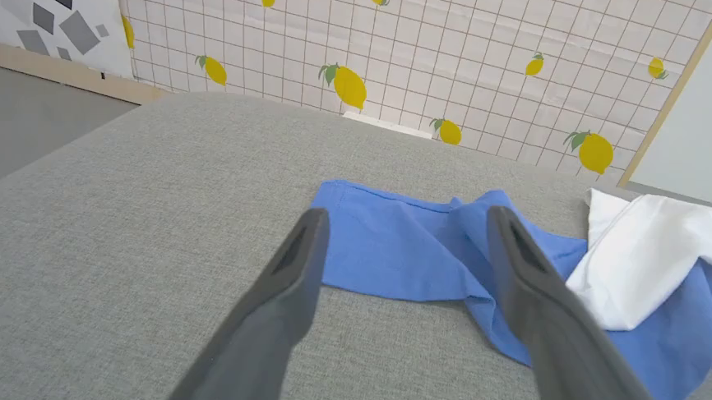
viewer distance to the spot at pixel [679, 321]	233 mm
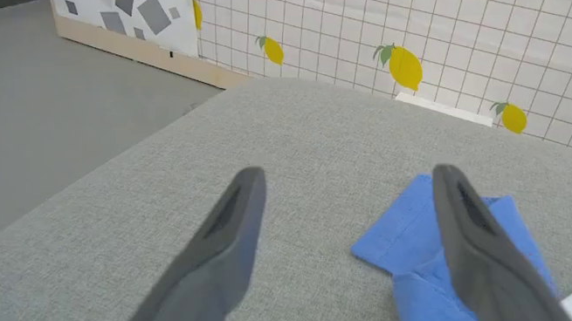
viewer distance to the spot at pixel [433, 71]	929 mm
